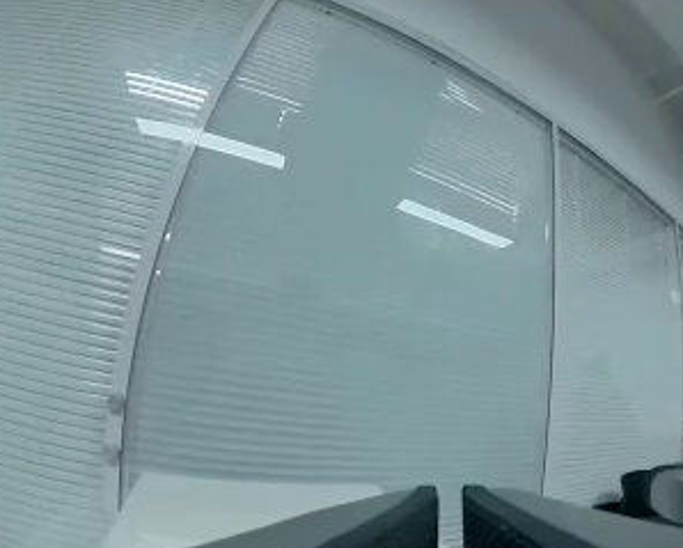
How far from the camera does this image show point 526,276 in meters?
0.930

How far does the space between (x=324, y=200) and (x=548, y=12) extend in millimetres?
1726

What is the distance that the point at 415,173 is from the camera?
910mm

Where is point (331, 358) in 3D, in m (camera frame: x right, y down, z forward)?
(-0.026, 0.178, 0.730)

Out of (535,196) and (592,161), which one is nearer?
(535,196)

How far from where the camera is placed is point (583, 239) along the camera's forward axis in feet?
3.441

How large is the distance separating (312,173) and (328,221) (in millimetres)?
125

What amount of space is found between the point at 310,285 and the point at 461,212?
469 mm

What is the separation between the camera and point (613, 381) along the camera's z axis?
93.4cm

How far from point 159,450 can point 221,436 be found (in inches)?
4.79

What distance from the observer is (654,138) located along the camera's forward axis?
4.923 ft

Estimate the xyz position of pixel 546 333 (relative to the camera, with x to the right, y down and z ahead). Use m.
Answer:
(0.608, 0.172, 0.898)

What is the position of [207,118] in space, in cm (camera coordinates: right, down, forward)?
(-31.9, -35.9, 80.0)

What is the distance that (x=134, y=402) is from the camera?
61.7cm

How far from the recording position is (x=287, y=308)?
73.7 centimetres

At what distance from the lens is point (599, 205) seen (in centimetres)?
113.4

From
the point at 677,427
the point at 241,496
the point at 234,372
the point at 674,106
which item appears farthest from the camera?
the point at 674,106

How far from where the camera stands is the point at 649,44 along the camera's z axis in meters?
1.471

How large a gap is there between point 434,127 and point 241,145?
21.11 inches

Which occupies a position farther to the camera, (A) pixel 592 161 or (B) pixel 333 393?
(A) pixel 592 161

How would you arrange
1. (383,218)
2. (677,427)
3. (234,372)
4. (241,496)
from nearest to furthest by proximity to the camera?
(241,496) → (234,372) → (383,218) → (677,427)

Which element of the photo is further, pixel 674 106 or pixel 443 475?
pixel 674 106

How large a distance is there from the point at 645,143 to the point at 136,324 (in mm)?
2359
